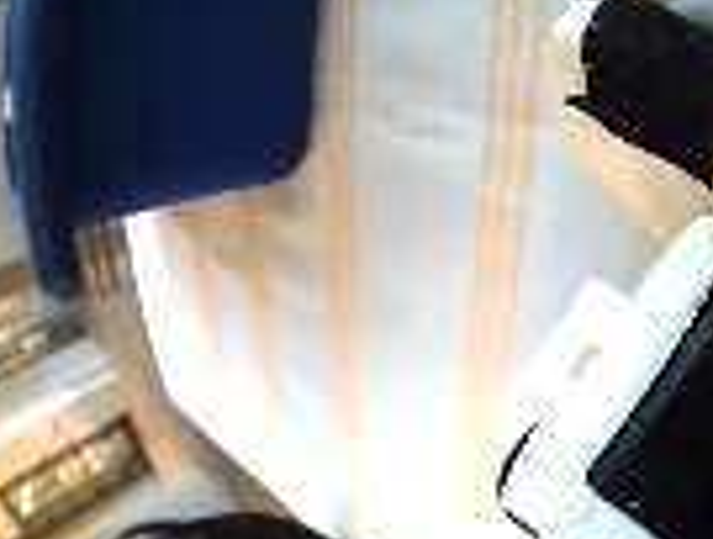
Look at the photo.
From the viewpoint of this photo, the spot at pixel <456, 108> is 11 centimetres away.
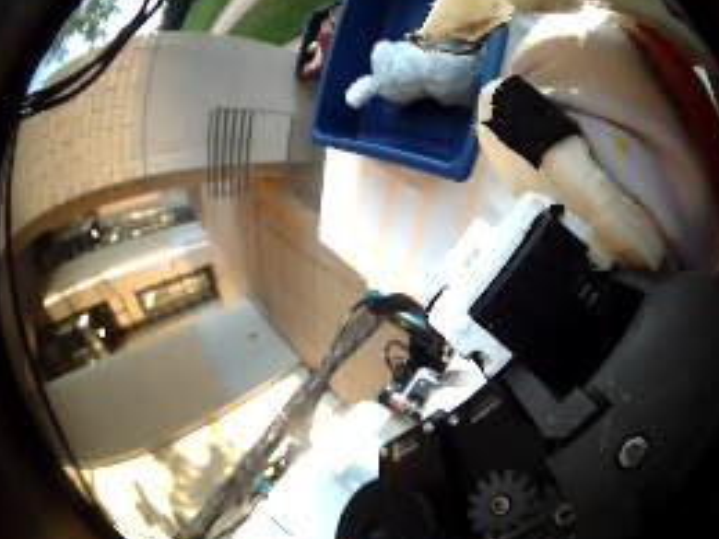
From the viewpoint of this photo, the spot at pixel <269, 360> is 310 centimetres away.
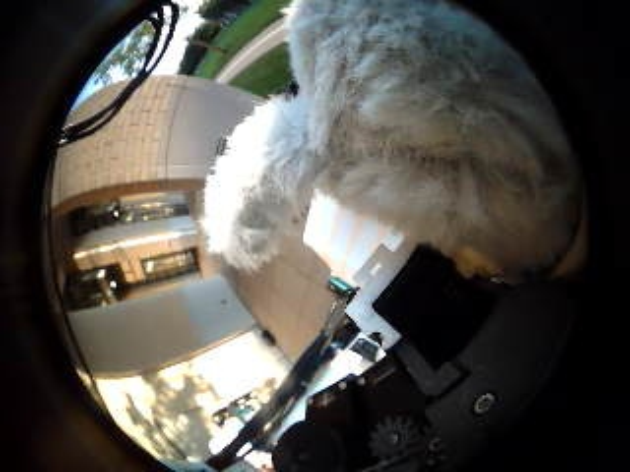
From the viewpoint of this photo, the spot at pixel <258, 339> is 251 centimetres away.
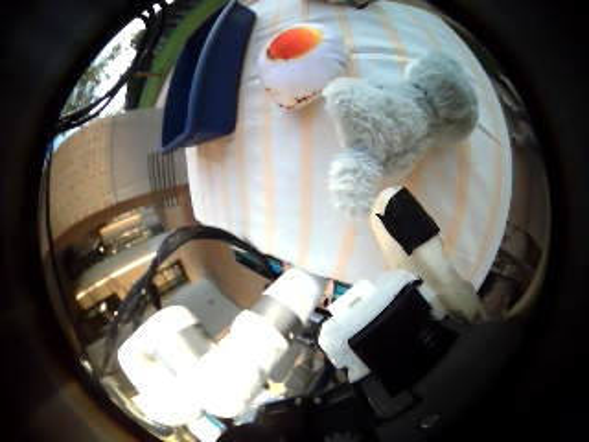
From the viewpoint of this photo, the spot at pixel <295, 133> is 17 centimetres away.
